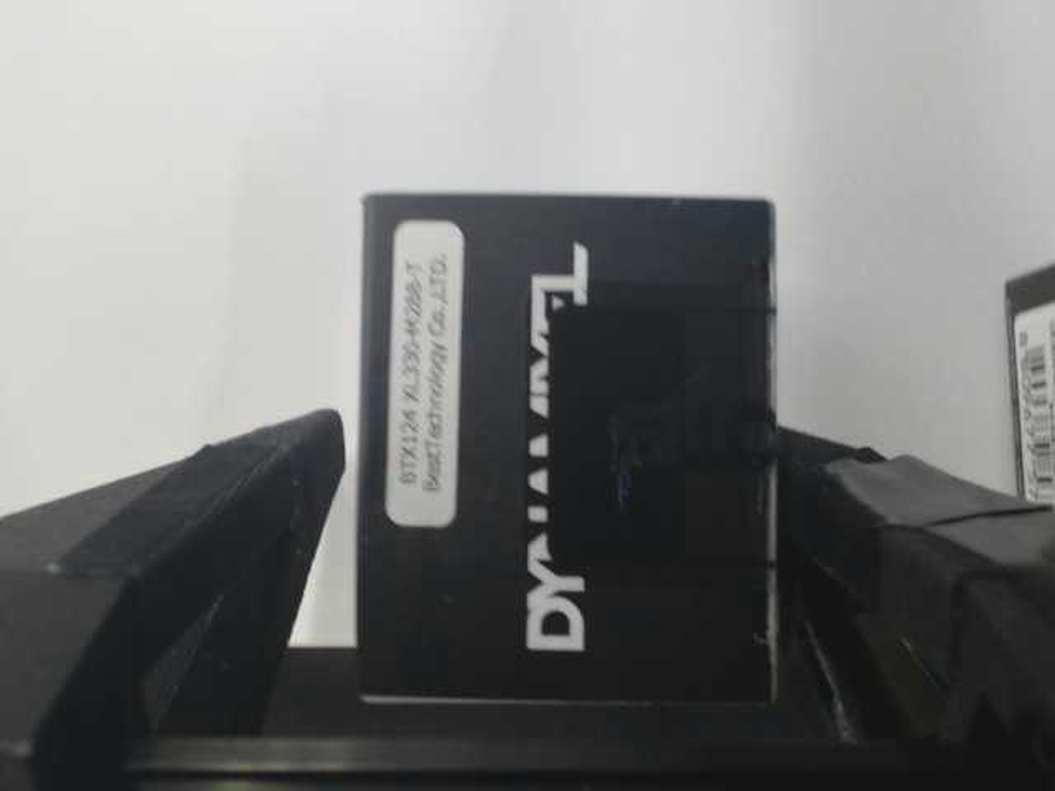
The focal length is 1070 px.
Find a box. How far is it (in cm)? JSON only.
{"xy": [569, 424], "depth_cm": 12.2}
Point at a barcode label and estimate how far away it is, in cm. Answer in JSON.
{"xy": [1034, 325], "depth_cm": 17.2}
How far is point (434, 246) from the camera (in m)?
0.144
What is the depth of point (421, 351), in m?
0.144
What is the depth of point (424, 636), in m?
0.121
